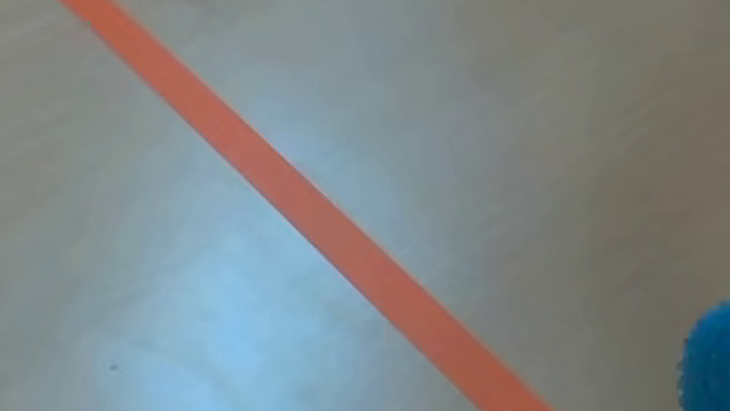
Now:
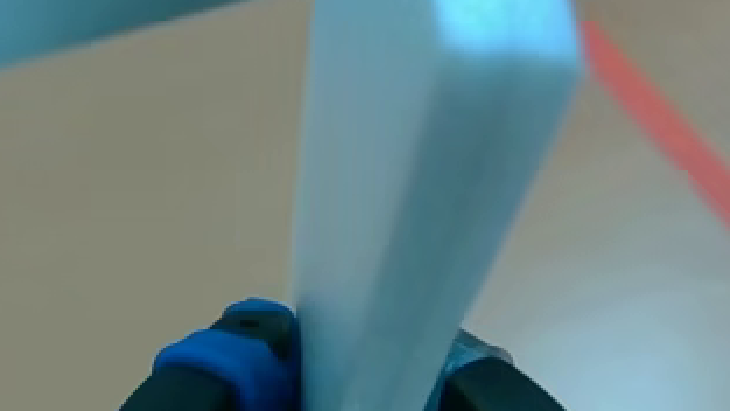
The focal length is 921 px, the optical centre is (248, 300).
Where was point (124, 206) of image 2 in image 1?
out of view
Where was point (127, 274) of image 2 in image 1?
out of view
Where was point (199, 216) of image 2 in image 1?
out of view
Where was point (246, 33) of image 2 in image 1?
out of view
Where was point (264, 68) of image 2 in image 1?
out of view
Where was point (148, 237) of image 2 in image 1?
out of view
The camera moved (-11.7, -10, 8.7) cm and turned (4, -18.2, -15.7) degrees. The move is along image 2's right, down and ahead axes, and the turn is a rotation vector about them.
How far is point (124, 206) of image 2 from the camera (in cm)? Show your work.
Match in image 1: out of view, so can't triangulate
Depth by eye ≈ 41.1 cm
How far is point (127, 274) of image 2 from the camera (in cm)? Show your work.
Match in image 1: out of view, so can't triangulate
Depth by eye ≈ 38.7 cm
